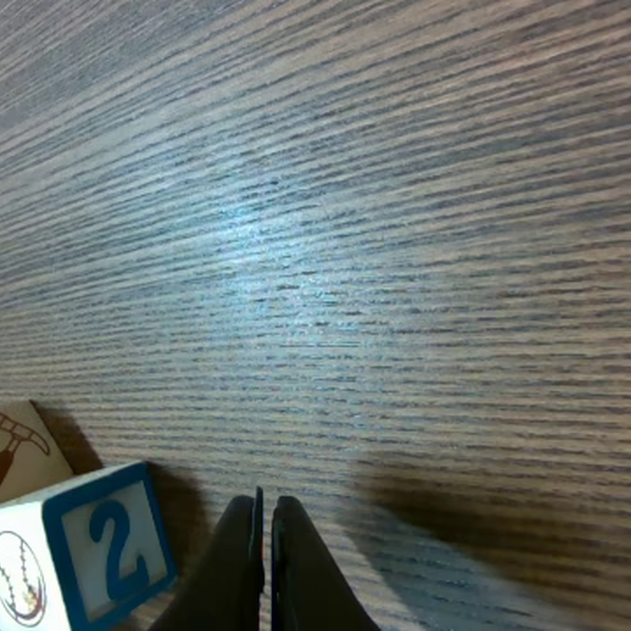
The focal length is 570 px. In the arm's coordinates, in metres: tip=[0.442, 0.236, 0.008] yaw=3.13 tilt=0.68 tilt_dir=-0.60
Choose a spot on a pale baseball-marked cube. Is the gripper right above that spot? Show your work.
Pale baseball-marked cube: pixel (74, 551)
Going straight down, the gripper lands at: (317, 490)
Error right in the picture ≈ -0.043 m
Error up in the picture ≈ -0.015 m
Picture right, in the arm's axes = (cos(yaw), sin(yaw)) = (cos(3.13), sin(3.13)) = (-1.000, 0.012)
Picture up, in the arm's axes = (-sin(yaw), cos(yaw)) = (-0.012, -1.000)
Move = error right * picture right + error up * picture up = -0.043 * (-1.000, 0.012) + (-0.015) * (-0.012, -1.000) = (0.043, 0.014) m
Target = tip + move = (0.442, 0.236) + (0.043, 0.014) = (0.485, 0.250) m
Length of the move = sqrt(0.043^2 + 0.014^2) = 0.045 m
Lined up (within 0.02 m)? 0.045 >= 0.02, so no
